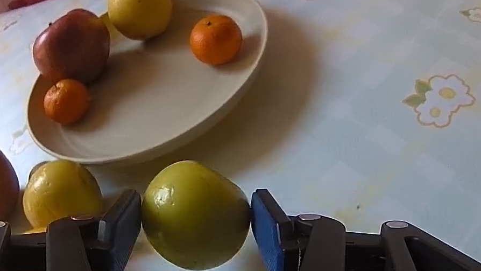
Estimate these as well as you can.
I'm wondering whether the green fruit located at (195, 211) is less wide than 6 cm. Return a boolean. -> true
dist the lemon located at (138, 1) to the green fruit located at (195, 211)? A rough figure will do. -> around 22 cm
